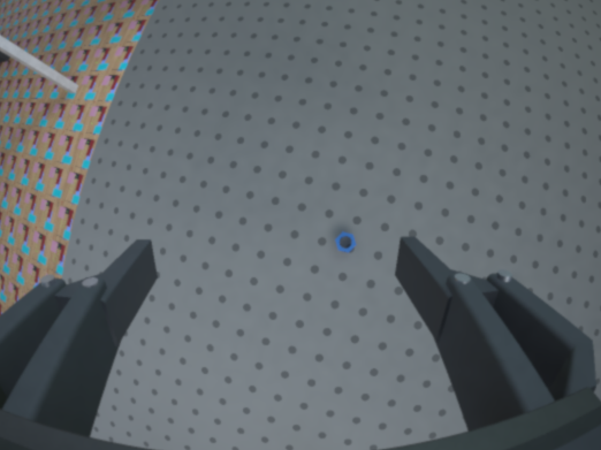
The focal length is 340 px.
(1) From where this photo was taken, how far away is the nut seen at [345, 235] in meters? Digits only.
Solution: 0.228
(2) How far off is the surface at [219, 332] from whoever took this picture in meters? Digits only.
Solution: 0.242
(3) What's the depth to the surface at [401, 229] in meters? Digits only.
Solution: 0.229
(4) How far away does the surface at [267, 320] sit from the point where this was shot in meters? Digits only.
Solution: 0.237
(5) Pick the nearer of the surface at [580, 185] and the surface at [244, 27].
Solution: surface at [580, 185]
